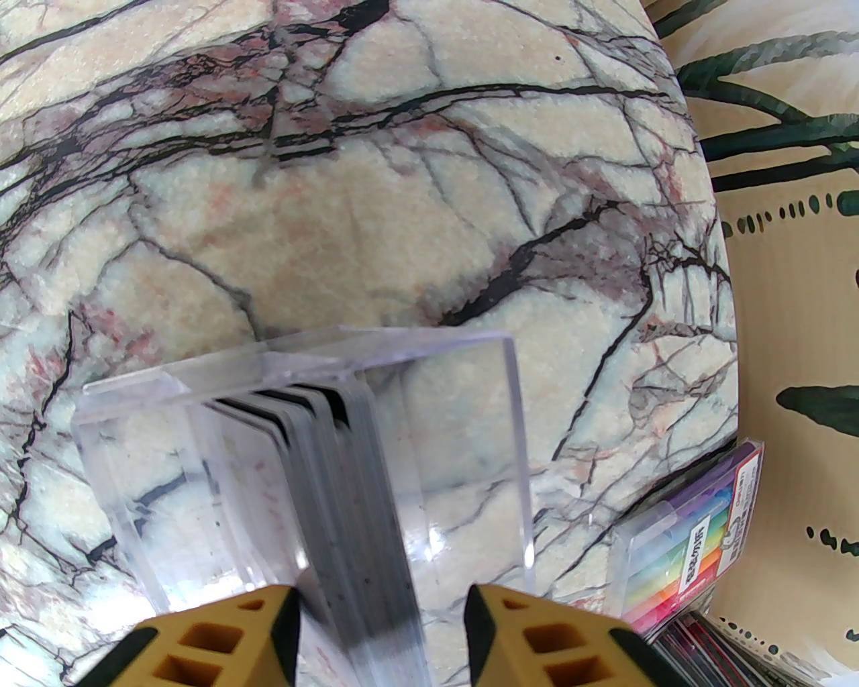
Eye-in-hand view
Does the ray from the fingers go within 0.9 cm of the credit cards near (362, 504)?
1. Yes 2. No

2

